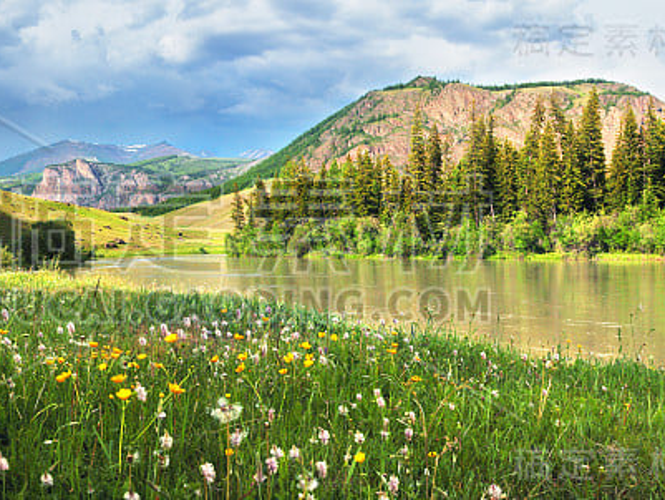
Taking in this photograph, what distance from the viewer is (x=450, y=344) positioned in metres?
8.27

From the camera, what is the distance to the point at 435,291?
2894 centimetres

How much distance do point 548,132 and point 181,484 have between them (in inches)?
3011

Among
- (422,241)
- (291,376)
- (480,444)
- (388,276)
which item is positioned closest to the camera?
(480,444)

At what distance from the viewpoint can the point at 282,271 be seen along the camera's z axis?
47.6m

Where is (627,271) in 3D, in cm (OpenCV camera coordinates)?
(2095, 158, 4510)

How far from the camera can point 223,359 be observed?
485 cm

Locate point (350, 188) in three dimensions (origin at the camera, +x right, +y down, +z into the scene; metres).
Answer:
(2.03, -8.54, 78.65)

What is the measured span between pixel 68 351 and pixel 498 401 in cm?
373

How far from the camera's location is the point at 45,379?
3.39m

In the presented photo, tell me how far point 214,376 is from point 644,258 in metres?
60.8

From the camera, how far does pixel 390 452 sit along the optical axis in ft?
10.8

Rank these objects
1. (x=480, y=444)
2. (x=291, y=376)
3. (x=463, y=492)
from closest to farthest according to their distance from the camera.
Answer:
(x=463, y=492) → (x=480, y=444) → (x=291, y=376)

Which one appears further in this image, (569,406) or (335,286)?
(335,286)

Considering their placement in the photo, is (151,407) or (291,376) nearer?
(151,407)

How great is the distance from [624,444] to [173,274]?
4001cm

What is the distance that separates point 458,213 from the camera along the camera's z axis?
239 ft

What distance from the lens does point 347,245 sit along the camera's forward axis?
7007cm

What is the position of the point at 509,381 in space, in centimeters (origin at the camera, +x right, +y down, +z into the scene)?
(170, 131, 593)

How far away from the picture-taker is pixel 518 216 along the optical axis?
67325 millimetres

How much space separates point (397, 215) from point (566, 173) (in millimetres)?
19914

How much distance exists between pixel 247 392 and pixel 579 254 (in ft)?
211

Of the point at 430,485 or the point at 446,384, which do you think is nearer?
the point at 430,485
